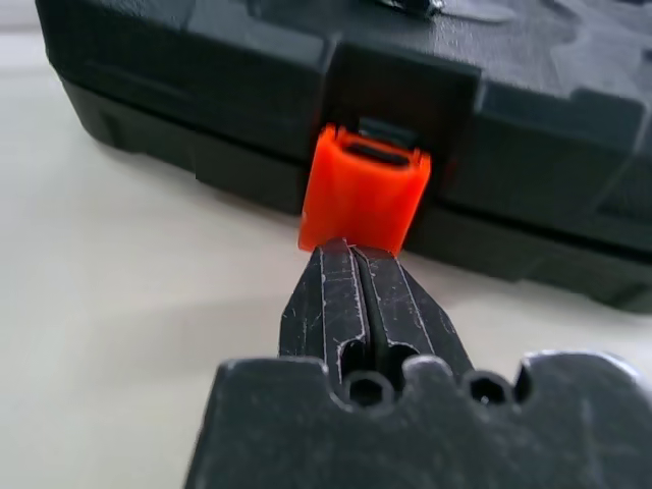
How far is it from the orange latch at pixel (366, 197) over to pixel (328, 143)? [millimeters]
Approximately 17 mm.

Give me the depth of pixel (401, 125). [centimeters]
Pixel (401, 125) sits about 10.8 cm away.

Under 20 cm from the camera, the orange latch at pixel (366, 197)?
yes

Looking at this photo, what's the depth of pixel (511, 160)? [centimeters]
10.2 cm.

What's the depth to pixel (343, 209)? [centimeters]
Around 10.3 cm.

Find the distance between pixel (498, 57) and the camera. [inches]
That's 4.2 in.

